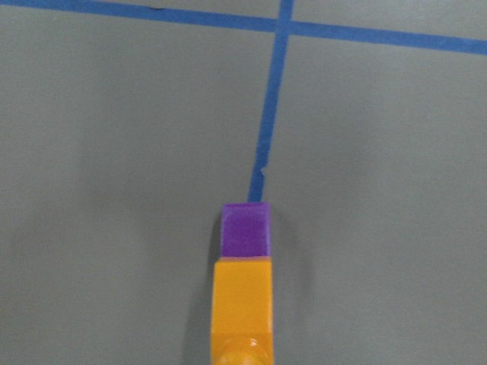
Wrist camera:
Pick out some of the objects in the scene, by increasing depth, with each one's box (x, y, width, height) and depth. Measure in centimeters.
orange block: [211, 257, 62, 108]; 19.3 cm
purple block: [221, 202, 50, 55]; 23.7 cm

